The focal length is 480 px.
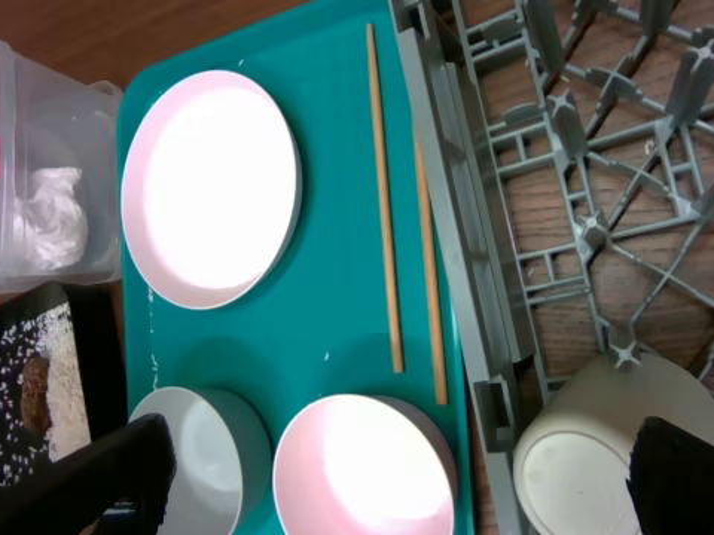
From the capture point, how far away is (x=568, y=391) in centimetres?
19.9

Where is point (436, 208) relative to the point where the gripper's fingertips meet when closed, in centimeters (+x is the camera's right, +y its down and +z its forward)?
(2.6, -6.0, 11.3)

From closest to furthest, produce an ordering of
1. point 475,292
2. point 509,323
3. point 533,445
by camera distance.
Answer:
point 533,445 → point 475,292 → point 509,323

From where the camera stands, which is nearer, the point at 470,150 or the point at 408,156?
the point at 470,150

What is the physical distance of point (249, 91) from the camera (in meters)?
0.374

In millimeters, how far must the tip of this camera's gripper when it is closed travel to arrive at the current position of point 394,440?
232

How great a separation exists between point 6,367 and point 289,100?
44.5cm

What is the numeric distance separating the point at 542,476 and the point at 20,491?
0.548 ft

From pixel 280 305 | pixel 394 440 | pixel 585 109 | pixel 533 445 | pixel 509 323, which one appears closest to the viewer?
pixel 533 445

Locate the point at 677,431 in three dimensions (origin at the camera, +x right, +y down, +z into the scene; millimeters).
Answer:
(56, 29, 79)

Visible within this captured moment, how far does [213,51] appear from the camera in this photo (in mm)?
403

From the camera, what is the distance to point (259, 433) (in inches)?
14.42

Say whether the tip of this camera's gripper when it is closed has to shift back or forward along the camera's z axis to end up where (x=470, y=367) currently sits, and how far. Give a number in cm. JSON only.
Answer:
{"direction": "forward", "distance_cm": 10.4}

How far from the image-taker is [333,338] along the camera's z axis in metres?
0.349

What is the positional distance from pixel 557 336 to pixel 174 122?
1.135 feet

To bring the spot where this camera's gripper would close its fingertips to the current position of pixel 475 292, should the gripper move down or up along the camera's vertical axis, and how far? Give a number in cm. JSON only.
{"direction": "up", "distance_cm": 2.4}

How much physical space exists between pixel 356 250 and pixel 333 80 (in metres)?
0.126

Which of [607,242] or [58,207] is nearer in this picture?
[607,242]

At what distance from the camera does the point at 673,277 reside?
9.17 inches

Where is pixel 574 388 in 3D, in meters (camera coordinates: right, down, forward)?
(0.093, 0.052, 0.199)

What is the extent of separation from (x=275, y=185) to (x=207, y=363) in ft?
0.522

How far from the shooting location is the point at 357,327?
339mm

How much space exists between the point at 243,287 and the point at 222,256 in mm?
40

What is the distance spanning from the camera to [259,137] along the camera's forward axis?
0.378 metres

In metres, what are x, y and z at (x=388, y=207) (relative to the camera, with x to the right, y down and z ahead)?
(0.022, -0.041, 0.327)

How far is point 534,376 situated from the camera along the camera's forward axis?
26.9 cm
